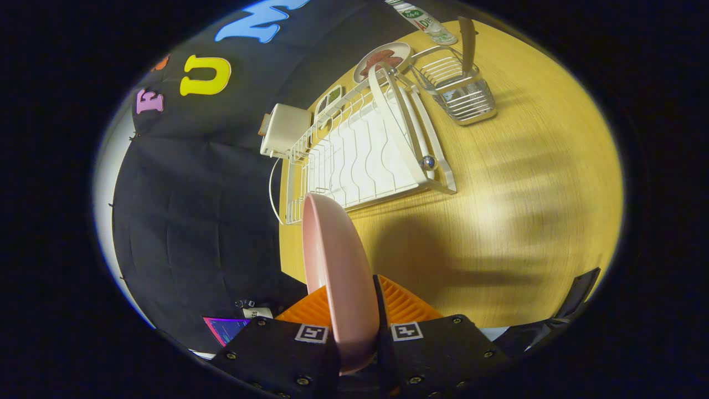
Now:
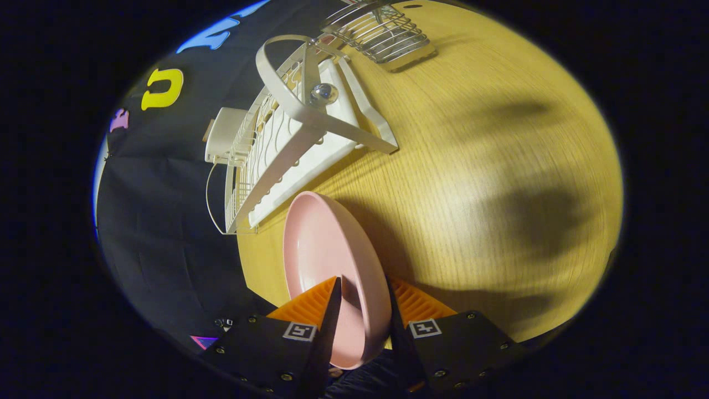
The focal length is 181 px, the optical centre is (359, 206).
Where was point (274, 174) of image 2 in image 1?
[377, 199]
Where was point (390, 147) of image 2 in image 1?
[451, 191]
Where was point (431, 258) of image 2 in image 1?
[463, 260]
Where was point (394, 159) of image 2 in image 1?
[452, 198]
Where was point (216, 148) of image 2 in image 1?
[275, 144]
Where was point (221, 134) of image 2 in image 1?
[280, 132]
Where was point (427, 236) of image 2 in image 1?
[463, 247]
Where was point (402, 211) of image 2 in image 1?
[452, 231]
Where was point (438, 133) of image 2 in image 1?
[482, 188]
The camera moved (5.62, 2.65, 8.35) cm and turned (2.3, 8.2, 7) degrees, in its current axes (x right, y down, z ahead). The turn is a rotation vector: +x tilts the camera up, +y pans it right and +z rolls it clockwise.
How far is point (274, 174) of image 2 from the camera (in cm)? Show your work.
Same point in image 1: (377, 199)
Lens distortion: too large to triangulate
Depth ≈ 12.8 cm
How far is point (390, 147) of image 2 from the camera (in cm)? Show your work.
Same point in image 1: (451, 191)
Lens distortion: too large to triangulate
Depth ≈ 12.7 cm
